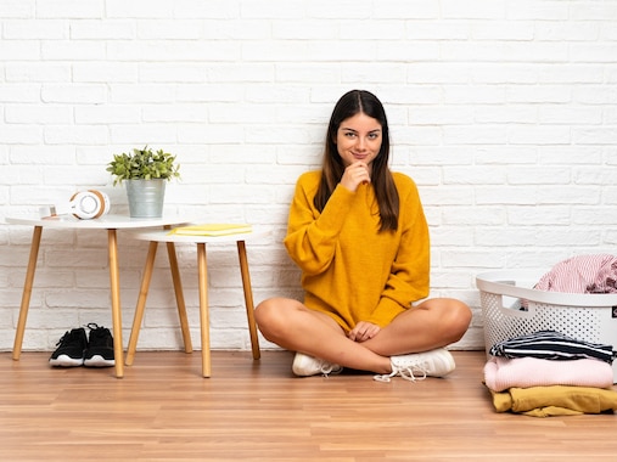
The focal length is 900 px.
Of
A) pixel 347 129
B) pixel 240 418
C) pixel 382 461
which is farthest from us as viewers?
pixel 347 129

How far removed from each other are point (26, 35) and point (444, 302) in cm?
184

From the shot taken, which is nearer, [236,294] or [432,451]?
[432,451]

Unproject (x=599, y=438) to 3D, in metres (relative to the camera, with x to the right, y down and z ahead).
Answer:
(0.74, 0.53, 2.27)

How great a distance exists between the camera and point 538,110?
3.42 meters

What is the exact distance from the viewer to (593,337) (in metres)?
2.83

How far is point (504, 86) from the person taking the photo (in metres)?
3.41

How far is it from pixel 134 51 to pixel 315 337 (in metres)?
1.30

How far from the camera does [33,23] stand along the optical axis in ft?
11.1

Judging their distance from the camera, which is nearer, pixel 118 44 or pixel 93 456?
pixel 93 456

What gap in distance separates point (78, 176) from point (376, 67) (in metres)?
1.20

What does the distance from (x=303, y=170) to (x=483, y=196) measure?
2.29 feet

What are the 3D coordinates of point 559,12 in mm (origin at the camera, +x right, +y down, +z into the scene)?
(949, -827, 3392)

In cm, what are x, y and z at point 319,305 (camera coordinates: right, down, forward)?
(4, 27, 326)

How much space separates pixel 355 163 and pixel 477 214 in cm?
63

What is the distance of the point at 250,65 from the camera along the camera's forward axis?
3.40m

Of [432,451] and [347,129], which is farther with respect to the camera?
[347,129]

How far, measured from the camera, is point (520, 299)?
3107 mm

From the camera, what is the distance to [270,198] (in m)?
3.44

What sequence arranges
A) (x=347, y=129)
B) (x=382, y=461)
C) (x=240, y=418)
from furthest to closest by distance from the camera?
(x=347, y=129) > (x=240, y=418) > (x=382, y=461)

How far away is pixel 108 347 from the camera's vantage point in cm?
319

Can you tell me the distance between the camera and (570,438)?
2278 millimetres

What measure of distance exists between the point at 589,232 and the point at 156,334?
171cm
